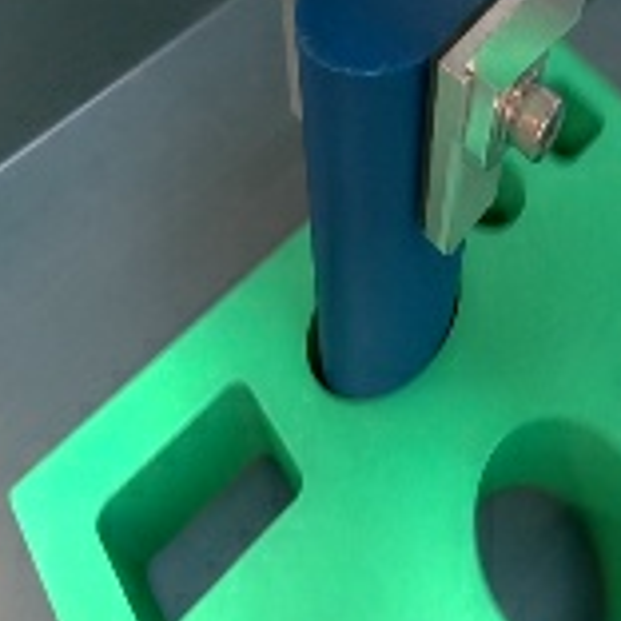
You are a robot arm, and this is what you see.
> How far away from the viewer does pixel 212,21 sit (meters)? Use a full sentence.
The camera sees pixel 212,21 at a depth of 0.330 meters.
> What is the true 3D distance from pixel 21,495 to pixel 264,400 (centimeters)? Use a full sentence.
As the crow flies, pixel 21,495 to pixel 264,400 is 7.2 centimeters.
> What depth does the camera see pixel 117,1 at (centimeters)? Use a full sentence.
Seen from the camera, pixel 117,1 lies at a depth of 29.8 centimeters.
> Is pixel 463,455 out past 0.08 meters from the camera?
yes
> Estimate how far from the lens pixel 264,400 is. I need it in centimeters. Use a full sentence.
The range from the camera to pixel 264,400 is 19.2 centimeters.
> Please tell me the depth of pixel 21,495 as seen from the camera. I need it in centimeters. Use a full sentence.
The distance between the lens and pixel 21,495 is 18.7 centimeters.
